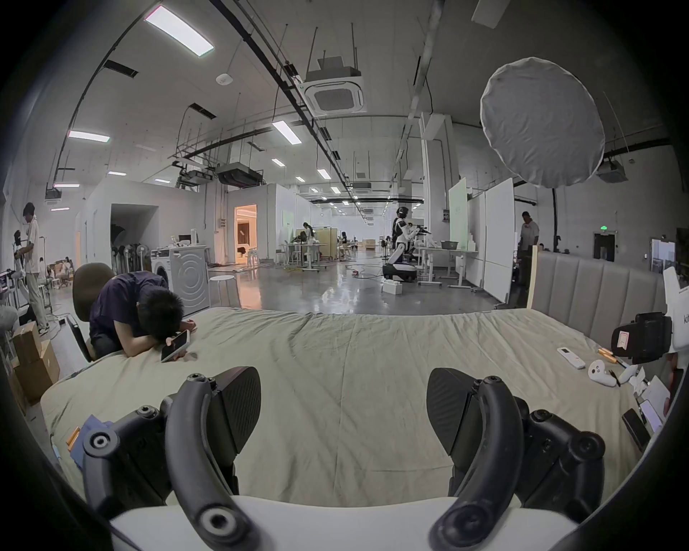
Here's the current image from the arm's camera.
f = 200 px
Out of pixel <359, 337> and pixel <447, 311>, which one is the farther away?
Answer: Pixel <447, 311>, I'd say.
Depth reading at pixel <467, 287>?
Answer: Somewhere near 3.42m.
Estimate the distance that separates pixel <286, 411> and pixel <359, 337>.
Answer: Best guess: 0.44m.
I'd like to know which is nearer the camera: pixel <337, 118> or pixel <243, 233>.
Answer: Pixel <337, 118> is closer.
Does pixel <286, 411> or pixel <356, 297> sit farther from the camera?
Answer: It's pixel <356, 297>.
